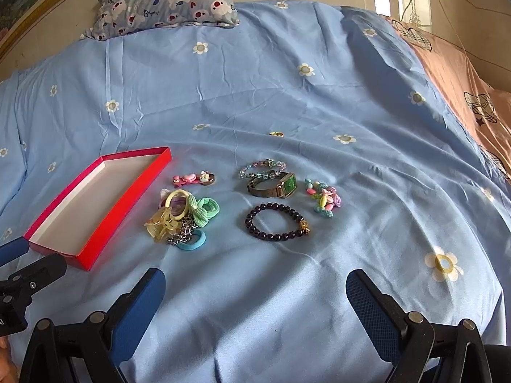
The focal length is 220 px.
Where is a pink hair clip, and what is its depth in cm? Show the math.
Pixel: (206, 177)
Edge pixels: (172, 181), (214, 177)
Size in the image = √((214 − 172)² + (181 − 177)²) = 42 px
Real size ≈ 6.7 cm
Distance = focal length × real size ÷ size in the image = 220 × 6.7 ÷ 42 = 35.1 cm
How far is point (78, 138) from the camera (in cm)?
54.6
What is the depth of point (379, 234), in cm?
20.7
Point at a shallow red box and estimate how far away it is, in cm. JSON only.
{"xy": [77, 225], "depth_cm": 28.9}
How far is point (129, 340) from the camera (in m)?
0.06
